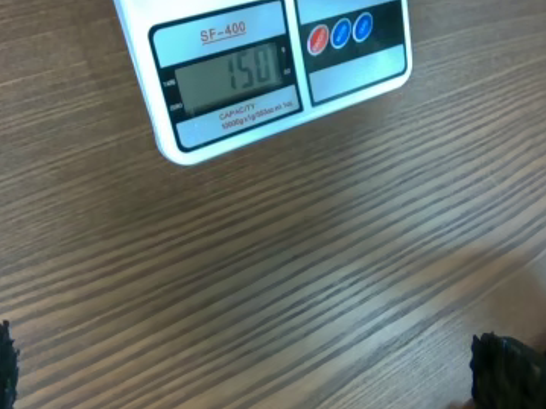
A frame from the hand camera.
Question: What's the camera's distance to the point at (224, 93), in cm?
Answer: 21.7 centimeters.

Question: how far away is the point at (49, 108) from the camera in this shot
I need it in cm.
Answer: 19.9 centimeters.

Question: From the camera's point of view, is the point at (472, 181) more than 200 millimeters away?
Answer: Yep.

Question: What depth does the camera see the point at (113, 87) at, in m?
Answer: 0.210 meters.

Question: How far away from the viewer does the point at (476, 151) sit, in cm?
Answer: 33.1 centimeters.

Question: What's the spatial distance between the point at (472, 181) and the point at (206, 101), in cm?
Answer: 20.5 centimeters.

